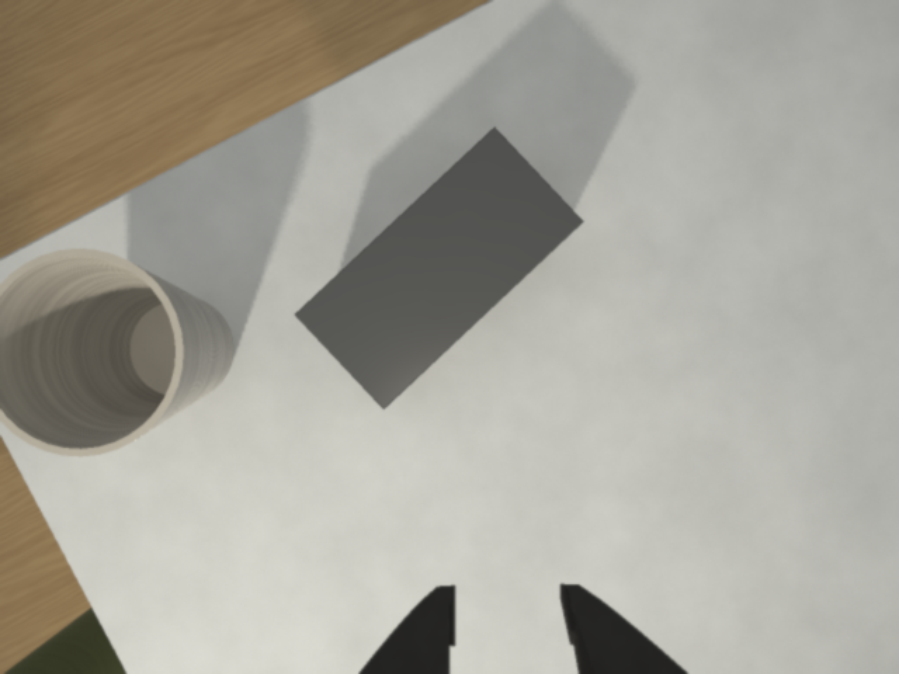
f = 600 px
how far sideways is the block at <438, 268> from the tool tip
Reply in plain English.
Best guess: 2.0cm left.
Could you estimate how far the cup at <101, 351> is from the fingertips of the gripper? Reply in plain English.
My estimate: 24.4cm.
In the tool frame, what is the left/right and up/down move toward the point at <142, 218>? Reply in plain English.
Just 17.9cm left and 5.8cm up.
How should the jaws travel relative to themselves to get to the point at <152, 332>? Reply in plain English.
17.2cm left, 0.2cm up and 18.0cm forward to get there.
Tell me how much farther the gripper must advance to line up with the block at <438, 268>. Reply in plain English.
Estimated 13.5cm.
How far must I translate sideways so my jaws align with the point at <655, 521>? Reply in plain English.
Maybe 9.4cm right.
